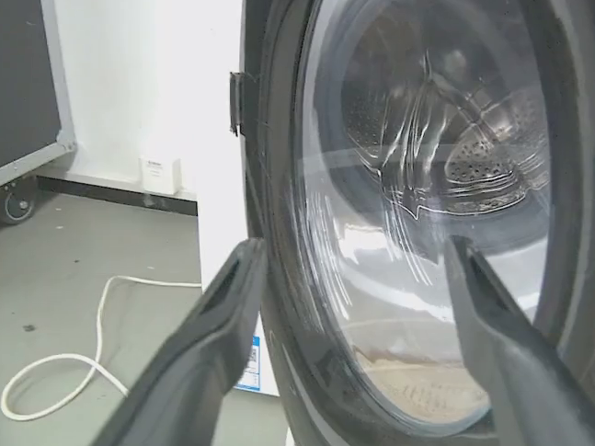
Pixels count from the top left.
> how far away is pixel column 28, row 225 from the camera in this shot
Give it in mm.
1210 millimeters
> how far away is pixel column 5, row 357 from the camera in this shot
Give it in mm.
814 millimeters
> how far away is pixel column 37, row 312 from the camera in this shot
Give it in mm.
915 millimeters
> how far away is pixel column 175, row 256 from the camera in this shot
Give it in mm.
1087 millimeters
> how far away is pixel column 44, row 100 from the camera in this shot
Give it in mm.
1146 millimeters
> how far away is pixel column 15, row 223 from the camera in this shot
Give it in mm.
1211 millimeters
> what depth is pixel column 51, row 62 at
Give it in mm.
1135 millimeters
